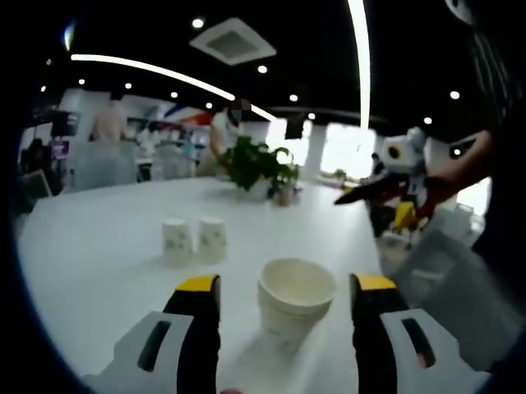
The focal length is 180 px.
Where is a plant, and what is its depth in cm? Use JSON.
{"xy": [249, 163], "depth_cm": 73.2}
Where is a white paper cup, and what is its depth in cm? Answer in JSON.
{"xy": [177, 248], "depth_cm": 26.2}
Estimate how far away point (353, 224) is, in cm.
71.5
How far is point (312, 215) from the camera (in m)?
0.756
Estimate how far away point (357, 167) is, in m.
4.797
